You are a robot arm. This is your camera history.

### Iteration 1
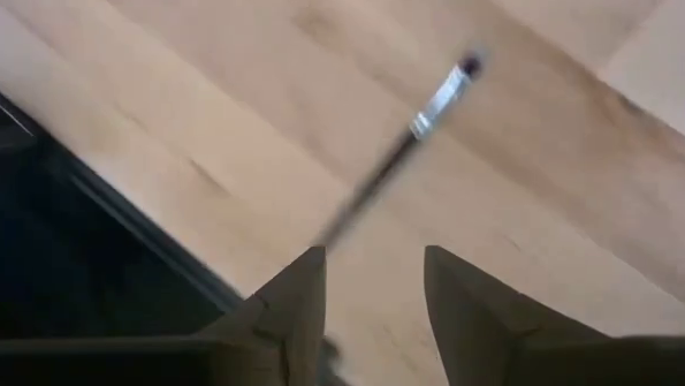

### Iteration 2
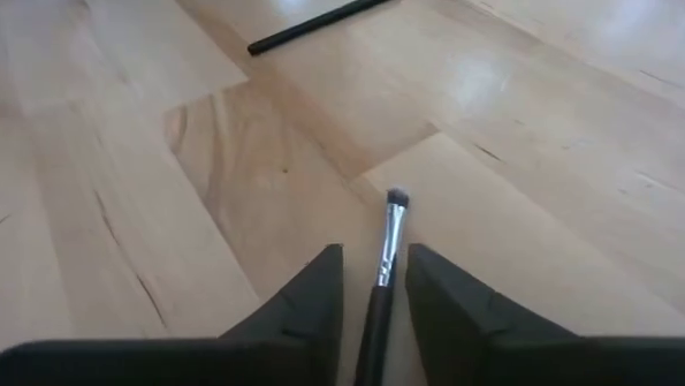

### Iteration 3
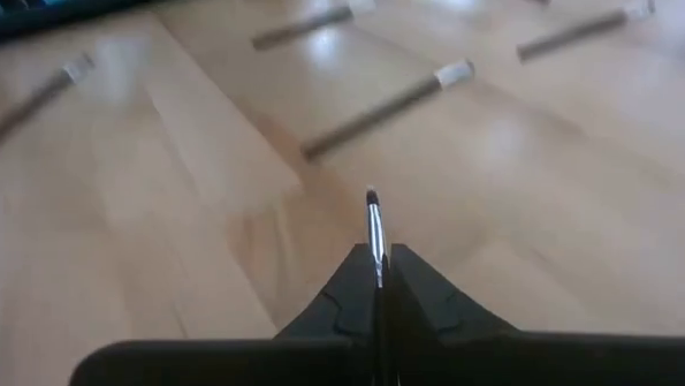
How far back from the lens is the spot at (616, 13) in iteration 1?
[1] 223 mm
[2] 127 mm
2
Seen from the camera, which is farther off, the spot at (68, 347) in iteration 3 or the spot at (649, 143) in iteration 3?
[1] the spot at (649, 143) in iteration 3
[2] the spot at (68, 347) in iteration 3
1
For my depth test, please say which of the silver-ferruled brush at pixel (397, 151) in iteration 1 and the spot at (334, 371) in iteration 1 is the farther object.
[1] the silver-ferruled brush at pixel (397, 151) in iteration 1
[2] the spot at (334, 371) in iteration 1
2
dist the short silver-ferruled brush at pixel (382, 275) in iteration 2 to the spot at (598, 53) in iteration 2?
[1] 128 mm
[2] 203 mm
1
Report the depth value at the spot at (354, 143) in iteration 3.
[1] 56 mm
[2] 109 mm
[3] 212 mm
3
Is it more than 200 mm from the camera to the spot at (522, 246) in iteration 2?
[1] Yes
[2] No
2
